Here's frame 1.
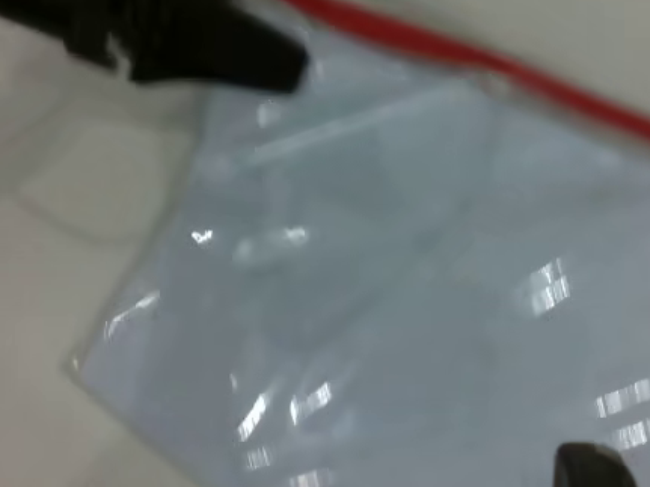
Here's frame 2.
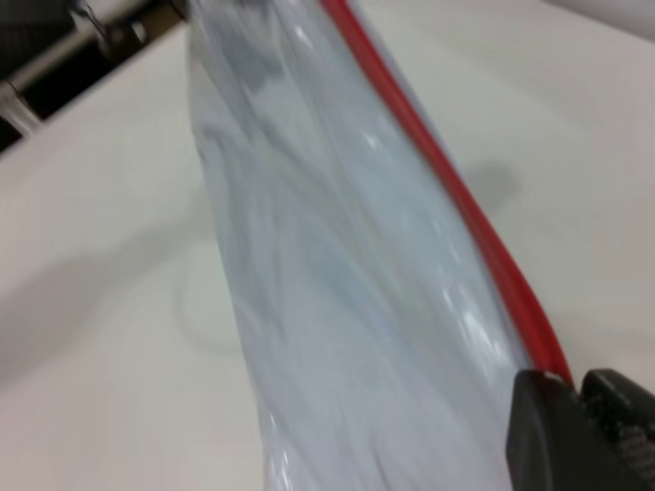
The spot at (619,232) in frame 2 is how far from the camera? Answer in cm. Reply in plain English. I'd say 28.3 cm.
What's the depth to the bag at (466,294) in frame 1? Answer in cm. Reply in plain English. I'd estimate 35.5 cm.
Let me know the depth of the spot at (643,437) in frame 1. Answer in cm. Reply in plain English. 30.8 cm.
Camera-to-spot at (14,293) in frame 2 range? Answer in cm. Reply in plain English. 47.5 cm or so.
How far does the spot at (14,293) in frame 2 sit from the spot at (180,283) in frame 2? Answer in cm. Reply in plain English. Approximately 16.3 cm.
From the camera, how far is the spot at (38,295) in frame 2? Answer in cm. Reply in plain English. I'd estimate 45.9 cm.
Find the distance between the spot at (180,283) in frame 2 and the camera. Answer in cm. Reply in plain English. Approximately 39.6 cm.
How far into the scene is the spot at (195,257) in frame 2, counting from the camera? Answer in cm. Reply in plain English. Its depth is about 40.6 cm.
